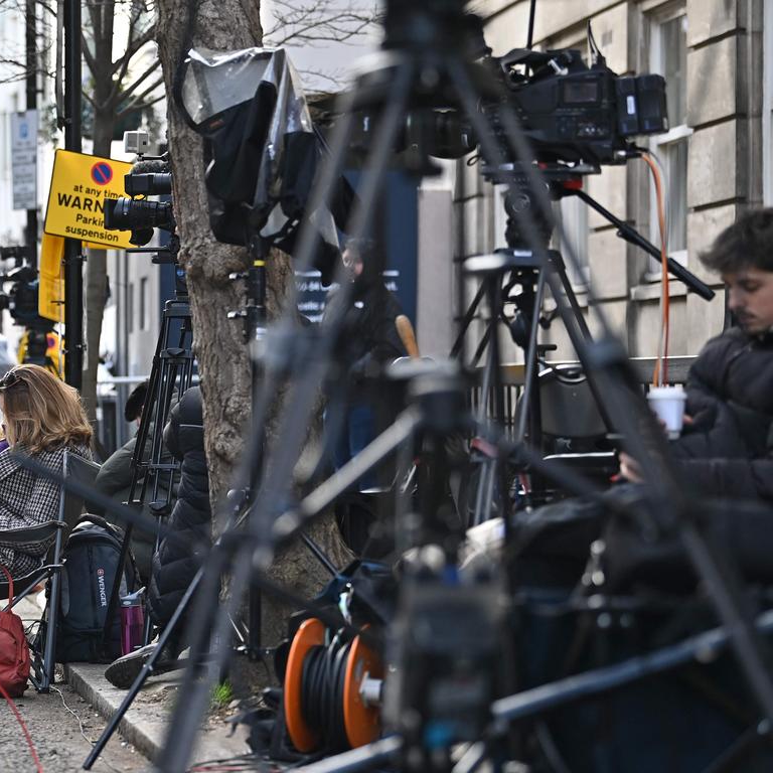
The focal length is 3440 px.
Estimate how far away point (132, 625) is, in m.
15.98
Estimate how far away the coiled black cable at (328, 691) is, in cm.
1028.9
